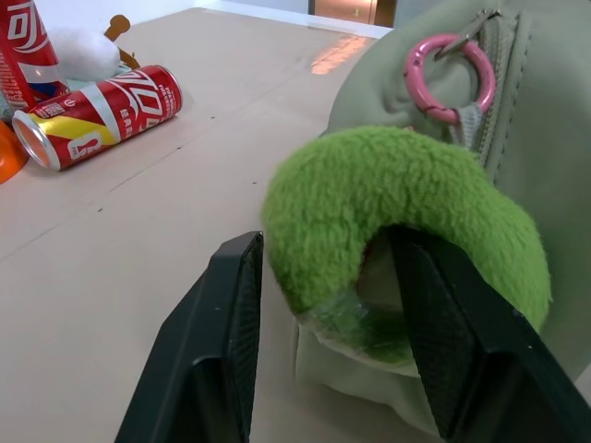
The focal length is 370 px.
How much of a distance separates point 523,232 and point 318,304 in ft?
0.17

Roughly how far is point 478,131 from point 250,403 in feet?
0.31

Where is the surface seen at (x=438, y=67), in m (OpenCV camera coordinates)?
(0.042, -0.046, 0.107)

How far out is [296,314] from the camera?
0.10 m

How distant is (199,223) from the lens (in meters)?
0.27

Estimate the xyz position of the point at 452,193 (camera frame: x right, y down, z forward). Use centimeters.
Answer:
(3.5, -0.6, 8.2)

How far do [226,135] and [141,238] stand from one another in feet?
0.50

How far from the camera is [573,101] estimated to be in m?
0.09

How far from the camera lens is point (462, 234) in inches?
3.28

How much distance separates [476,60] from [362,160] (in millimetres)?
52

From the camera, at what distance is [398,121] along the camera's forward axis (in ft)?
0.37

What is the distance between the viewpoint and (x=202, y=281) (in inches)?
2.95

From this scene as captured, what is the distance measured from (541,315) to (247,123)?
342 mm

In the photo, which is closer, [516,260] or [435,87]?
[516,260]

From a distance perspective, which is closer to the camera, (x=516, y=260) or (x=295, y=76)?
(x=516, y=260)

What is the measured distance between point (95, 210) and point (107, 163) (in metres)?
0.07

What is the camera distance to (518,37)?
10.8 cm

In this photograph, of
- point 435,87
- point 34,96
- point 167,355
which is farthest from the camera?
point 34,96

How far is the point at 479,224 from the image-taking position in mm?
83

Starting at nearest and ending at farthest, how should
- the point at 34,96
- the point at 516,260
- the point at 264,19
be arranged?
the point at 516,260 < the point at 34,96 < the point at 264,19

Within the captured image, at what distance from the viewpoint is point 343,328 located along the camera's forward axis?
94 mm

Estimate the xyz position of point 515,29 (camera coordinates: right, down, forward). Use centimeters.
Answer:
(6.7, -5.8, 11.0)

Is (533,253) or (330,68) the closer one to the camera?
(533,253)
